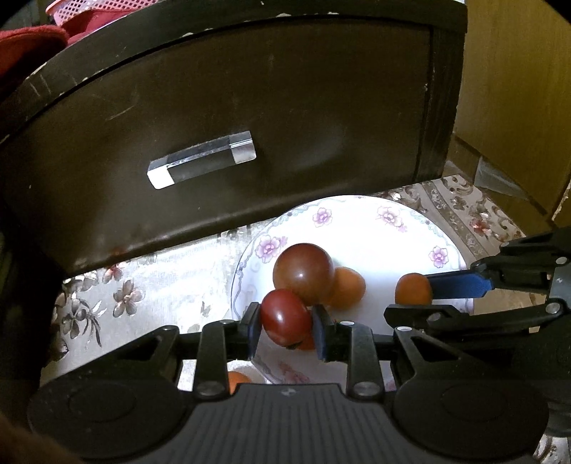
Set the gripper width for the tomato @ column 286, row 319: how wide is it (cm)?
Approximately 2.5 centimeters

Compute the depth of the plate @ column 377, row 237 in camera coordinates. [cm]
Approximately 22.8 centimeters

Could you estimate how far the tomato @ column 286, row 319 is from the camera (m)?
Approximately 0.135 meters

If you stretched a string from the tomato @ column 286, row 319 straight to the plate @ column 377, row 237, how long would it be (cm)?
Approximately 13.2 centimeters

